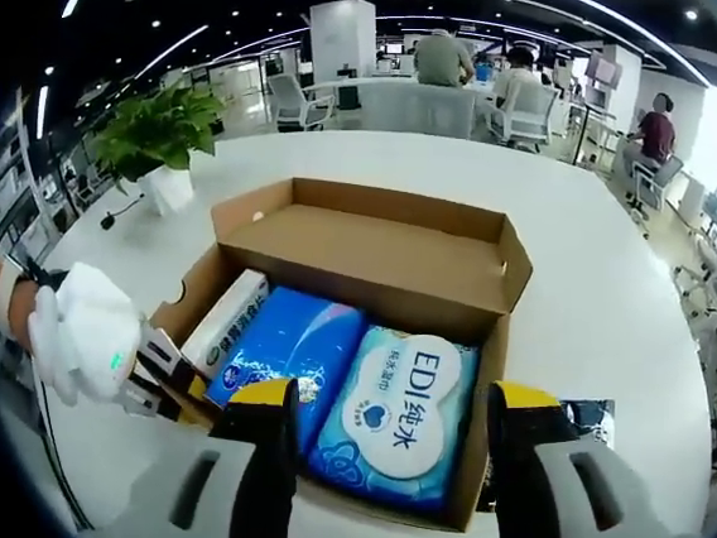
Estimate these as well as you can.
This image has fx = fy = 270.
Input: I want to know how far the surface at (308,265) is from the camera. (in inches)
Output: 8.9 in.
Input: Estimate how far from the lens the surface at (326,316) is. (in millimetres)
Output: 224 mm.
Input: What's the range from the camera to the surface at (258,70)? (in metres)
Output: 4.030 m.
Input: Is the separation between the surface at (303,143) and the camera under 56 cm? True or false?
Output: False.
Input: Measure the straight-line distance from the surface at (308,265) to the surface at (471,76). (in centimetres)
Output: 261.7 cm.
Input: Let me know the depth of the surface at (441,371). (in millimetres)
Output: 176 mm.
